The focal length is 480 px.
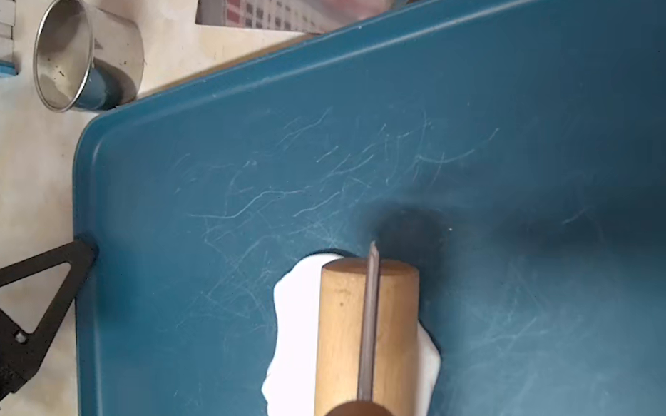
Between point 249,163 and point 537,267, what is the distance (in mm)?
140

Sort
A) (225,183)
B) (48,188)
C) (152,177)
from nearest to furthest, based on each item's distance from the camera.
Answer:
(225,183)
(152,177)
(48,188)

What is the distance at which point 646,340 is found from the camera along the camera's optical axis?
5.79 inches

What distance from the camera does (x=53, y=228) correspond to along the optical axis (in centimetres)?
34.6

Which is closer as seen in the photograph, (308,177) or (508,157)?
(508,157)

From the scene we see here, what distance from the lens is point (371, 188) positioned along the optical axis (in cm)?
20.1

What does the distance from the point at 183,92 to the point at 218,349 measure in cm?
12.7

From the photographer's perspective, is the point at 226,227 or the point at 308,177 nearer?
the point at 308,177

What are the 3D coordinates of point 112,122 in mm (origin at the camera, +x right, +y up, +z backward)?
(-134, 50, -300)

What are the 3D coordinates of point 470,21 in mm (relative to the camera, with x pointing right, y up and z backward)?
(52, 66, -176)

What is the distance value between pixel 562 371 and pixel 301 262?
0.368ft

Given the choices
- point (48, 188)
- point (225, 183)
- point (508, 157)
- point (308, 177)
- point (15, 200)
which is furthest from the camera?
point (15, 200)

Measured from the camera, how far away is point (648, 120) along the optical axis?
5.72 inches

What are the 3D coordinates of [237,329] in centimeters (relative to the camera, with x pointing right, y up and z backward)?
(-4.7, -5.6, -24.4)

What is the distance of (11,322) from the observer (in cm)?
29.3

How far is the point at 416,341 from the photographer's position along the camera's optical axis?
16.6 cm

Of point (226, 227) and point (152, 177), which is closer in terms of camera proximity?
point (226, 227)

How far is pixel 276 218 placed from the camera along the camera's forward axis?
22.9 centimetres

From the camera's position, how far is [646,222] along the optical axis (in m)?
0.146

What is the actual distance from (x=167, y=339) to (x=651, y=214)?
240mm

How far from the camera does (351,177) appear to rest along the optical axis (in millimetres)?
206

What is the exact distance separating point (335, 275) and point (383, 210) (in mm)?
43

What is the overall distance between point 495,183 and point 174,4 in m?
0.206
